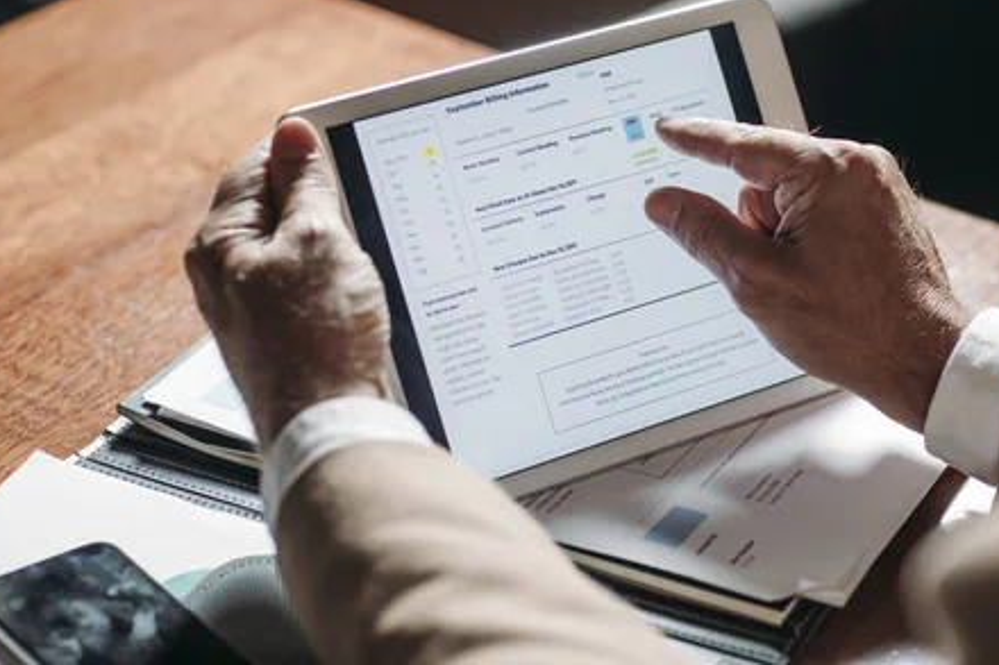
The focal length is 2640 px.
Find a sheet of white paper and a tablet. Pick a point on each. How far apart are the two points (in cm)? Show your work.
Sheet of white paper: at (757, 504), depth ≈ 101.4 cm
Tablet: at (564, 241), depth ≈ 104.1 cm
Offset in the image plane ≈ 12.5 cm
Depth offset = 104.1 - 101.4 = 2.7 cm
Straight-line distance = √(offset in the image plane² + depth offset²) = √(12.5² + 2.7²) = 12.8 cm
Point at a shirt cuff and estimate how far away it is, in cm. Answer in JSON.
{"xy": [981, 393], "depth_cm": 102.4}
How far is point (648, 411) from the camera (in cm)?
104.3
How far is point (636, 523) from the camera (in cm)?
100.5
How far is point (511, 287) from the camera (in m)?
1.029
